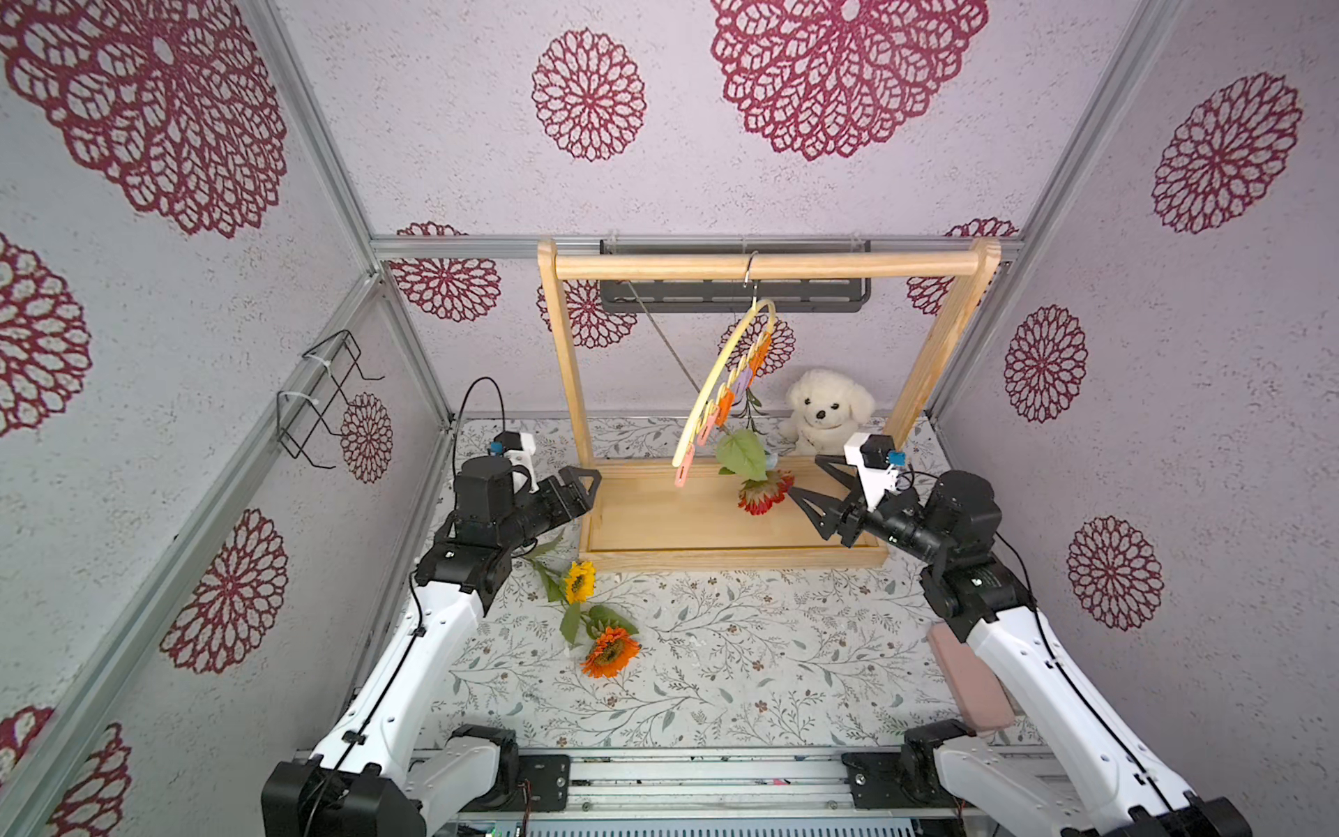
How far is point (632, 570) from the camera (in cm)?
96.5
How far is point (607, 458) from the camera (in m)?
1.159
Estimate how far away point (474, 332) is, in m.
1.106
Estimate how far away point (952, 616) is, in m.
0.548
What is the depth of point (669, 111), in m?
0.795
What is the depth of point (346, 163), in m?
0.851
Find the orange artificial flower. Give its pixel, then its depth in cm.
(614, 648), 84.4 cm
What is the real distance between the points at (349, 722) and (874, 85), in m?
1.023
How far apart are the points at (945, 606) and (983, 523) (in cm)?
9.5
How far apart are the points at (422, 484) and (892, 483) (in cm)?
99.5
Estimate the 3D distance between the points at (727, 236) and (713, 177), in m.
0.104
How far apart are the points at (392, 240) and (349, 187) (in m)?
0.098
